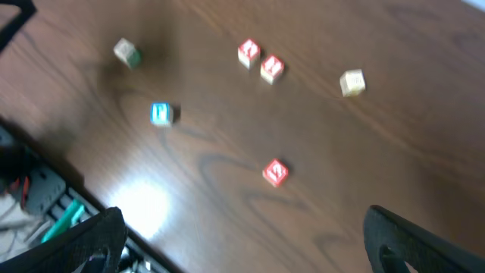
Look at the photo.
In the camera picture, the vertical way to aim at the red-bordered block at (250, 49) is up.
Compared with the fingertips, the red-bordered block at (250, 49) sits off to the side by 0.016 m to the right.
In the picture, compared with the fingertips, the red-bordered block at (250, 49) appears higher.
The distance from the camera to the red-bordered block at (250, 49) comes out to 0.443 m.
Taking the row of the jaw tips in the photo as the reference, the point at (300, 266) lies below it.
